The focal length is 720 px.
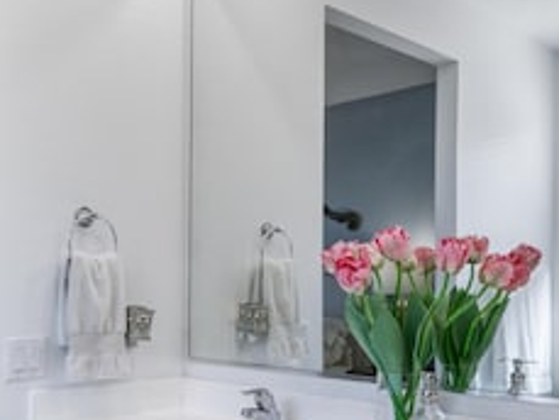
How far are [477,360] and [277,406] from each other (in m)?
0.58

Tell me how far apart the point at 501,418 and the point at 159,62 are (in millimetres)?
1421

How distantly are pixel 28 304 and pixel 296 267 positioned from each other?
29.1 inches

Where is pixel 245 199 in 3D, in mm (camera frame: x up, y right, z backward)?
(22, -107, -2171)

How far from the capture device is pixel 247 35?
7.36ft

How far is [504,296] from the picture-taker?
1478 millimetres

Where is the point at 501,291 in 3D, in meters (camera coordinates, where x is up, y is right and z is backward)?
(-0.17, 0.44, -1.47)

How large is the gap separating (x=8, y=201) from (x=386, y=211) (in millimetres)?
958

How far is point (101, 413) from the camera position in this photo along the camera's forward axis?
1.94 metres

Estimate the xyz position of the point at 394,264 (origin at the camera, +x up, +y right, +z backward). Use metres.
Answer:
(-0.13, 0.24, -1.56)

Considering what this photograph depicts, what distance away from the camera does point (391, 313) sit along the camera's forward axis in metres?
1.50

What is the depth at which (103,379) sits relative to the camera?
196cm

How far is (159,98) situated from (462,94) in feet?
3.05

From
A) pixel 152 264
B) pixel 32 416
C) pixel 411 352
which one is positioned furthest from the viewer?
pixel 152 264

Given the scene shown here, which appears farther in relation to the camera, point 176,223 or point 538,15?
point 176,223

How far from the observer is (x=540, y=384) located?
1.47 m

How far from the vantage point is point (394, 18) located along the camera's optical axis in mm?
1910

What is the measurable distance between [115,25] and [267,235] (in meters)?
0.74

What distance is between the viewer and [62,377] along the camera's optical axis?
6.17 feet

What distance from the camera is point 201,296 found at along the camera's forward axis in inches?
86.9

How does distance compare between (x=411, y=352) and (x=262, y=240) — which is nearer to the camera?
(x=411, y=352)

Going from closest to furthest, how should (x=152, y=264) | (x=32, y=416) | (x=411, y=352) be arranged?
1. (x=411, y=352)
2. (x=32, y=416)
3. (x=152, y=264)

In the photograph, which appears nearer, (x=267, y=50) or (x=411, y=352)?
(x=411, y=352)
